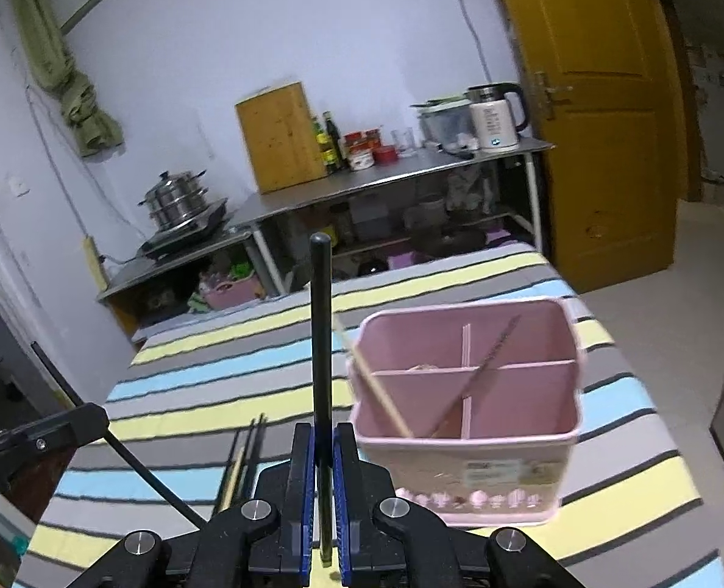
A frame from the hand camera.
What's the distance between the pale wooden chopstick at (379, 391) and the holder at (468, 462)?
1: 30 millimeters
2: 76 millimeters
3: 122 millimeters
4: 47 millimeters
2
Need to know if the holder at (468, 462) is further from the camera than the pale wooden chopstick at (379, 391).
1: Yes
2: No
2
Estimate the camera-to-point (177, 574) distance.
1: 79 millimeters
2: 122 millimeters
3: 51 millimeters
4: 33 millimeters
3
